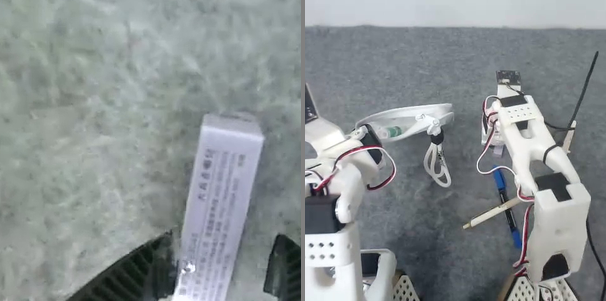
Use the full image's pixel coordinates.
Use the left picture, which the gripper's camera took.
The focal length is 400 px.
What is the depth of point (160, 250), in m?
0.118
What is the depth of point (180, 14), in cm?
10.8
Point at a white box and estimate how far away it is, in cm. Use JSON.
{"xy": [223, 200], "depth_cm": 11.0}
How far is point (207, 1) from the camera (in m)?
0.107
